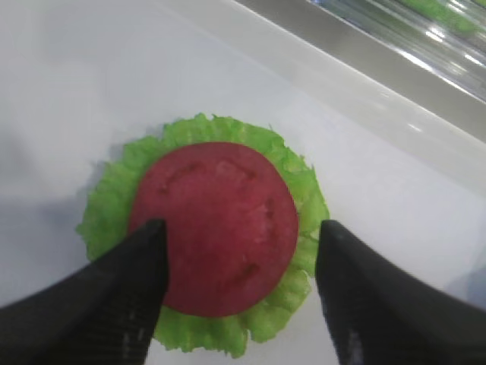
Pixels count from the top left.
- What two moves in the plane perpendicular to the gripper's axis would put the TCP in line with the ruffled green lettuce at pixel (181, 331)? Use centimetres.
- 3.1 centimetres to the left; 7.3 centimetres down
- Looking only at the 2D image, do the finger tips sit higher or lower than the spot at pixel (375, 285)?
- Higher
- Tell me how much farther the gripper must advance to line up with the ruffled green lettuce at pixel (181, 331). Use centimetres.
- About 3.7 centimetres
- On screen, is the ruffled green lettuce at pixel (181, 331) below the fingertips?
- Yes
